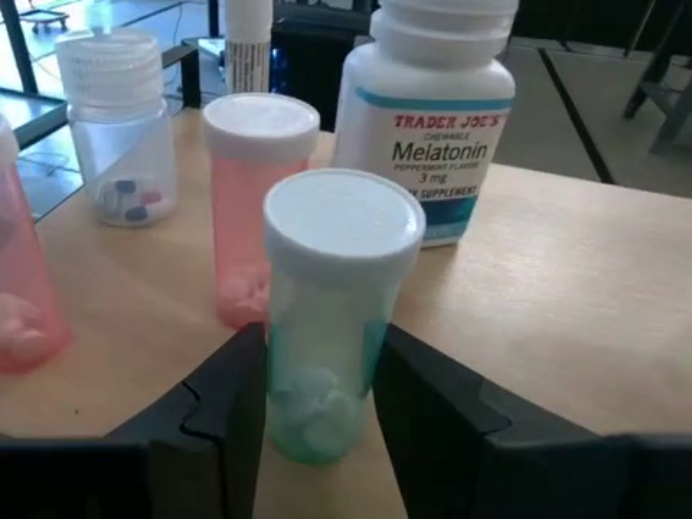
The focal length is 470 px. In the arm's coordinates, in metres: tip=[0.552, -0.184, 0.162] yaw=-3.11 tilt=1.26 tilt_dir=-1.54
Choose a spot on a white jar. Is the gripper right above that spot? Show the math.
White jar: at (431, 107)
Going straight down, the gripper lands at: (326, 341)
Error right in the image ~ 0.032 m
Error up in the image ~ 0.058 m
Image right, in the arm's axes = (cos(yaw), sin(yaw)) = (cos(-3.11), sin(-3.11)) = (-1.000, -0.032)
Image up, in the arm's axes = (-sin(yaw), cos(yaw)) = (0.032, -1.000)
Move = error right * image right + error up * image up = 0.032 * (-1.000, -0.032) + 0.058 * (0.032, -1.000) = (-0.030, -0.059) m
New position = tip + move = (0.552, -0.184) + (-0.030, -0.059) = (0.522, -0.243) m
Length of the move = sqrt((-0.030)**2 + (-0.059)**2) = 0.066 m
Lined up (within 0.02 m)? 0.066 >= 0.02, so no
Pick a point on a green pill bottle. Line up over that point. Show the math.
Green pill bottle: at (330, 312)
Going straight down, the gripper lands at: (326, 341)
Error right in the image ~ -0.003 m
Error up in the image ~ -0.018 m, ignoring height (the point only appears above the landing spot because of the viewpoint)
Image right, in the arm's axes = (cos(yaw), sin(yaw)) = (cos(-3.11), sin(-3.11)) = (-1.000, -0.032)
Image up, in the arm's axes = (-sin(yaw), cos(yaw)) = (0.032, -1.000)
Move = error right * image right + error up * image up = -0.003 * (-1.000, -0.032) + (-0.018) * (0.032, -1.000) = (0.002, 0.018) m
New position = tip + move = (0.552, -0.184) + (0.002, 0.018) = (0.554, -0.166) m
Length of the move = sqrt(0.002**2 + 0.018**2) = 0.018 m
Lined up already (within 0.02 m)? 0.018 < 0.02, so yes
